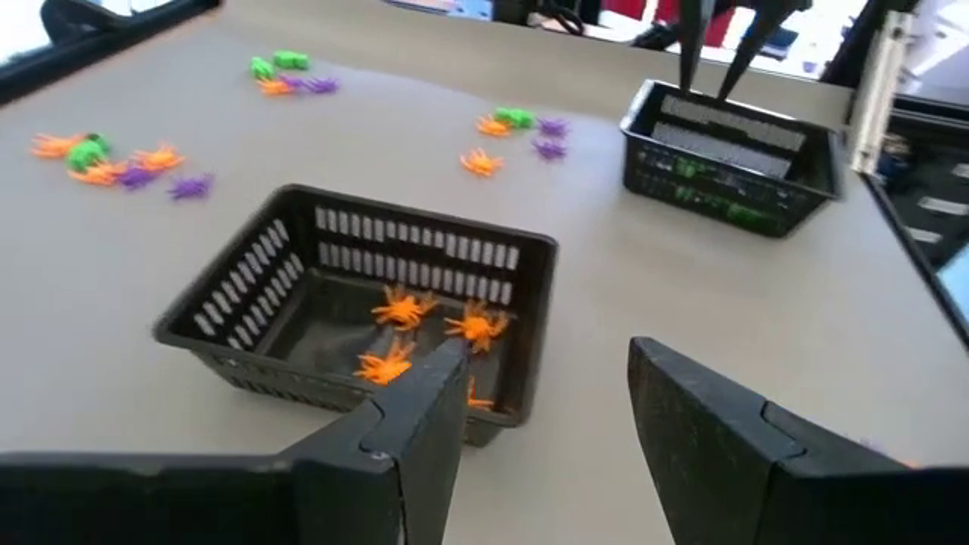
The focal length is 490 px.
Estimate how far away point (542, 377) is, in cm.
26.6
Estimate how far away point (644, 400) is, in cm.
9.2
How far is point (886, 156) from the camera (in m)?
0.540
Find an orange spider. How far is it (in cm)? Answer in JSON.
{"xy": [405, 309], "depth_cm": 28.5}
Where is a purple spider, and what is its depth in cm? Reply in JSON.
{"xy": [190, 188], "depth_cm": 34.7}
